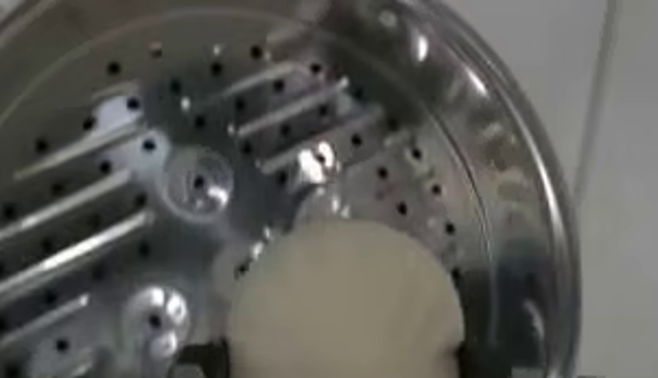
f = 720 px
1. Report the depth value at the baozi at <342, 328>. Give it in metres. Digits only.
0.220
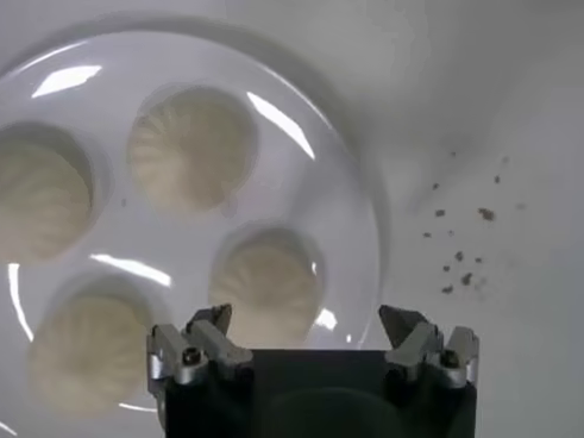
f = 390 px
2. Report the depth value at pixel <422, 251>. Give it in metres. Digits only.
0.323
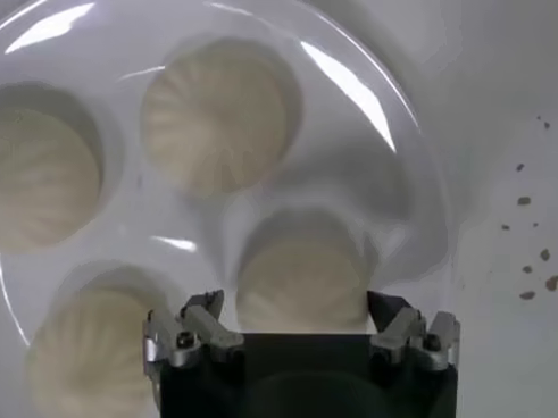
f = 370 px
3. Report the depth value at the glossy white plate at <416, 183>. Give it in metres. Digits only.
0.219
